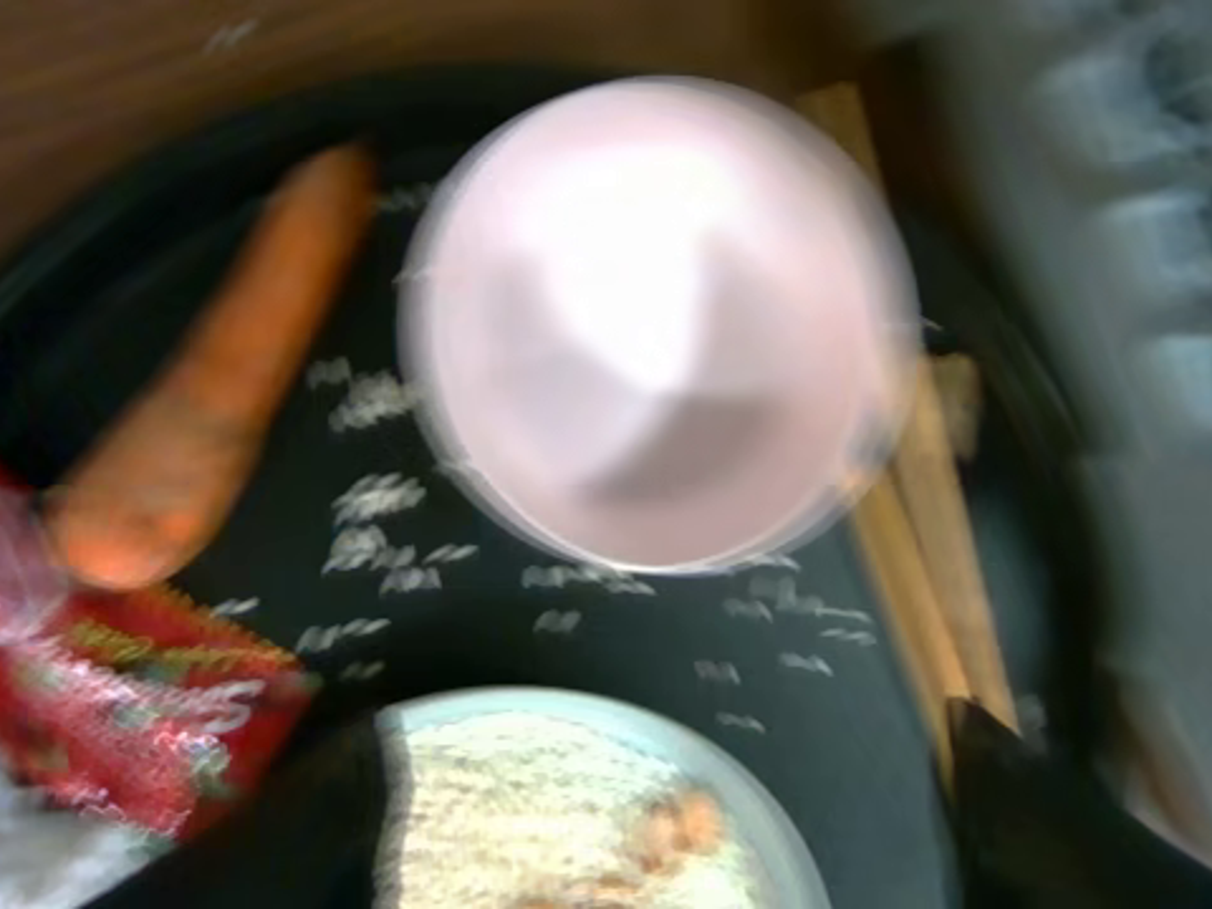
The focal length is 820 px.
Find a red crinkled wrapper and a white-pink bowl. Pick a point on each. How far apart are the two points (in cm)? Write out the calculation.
Red crinkled wrapper: pixel (137, 705), depth ~ 19.7 cm
White-pink bowl: pixel (660, 294), depth ~ 24.9 cm
Difference in the image plane ~ 16.7 cm
Depth difference = 24.9 - 19.7 = 5.2 cm
Straight-line distance = sqrt(difference in the image plane**2 + depth difference**2) = sqrt(16.7**2 + 5.2**2) = 17.5 cm
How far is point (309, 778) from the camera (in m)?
0.07
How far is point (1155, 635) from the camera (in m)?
0.28
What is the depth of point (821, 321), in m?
0.23
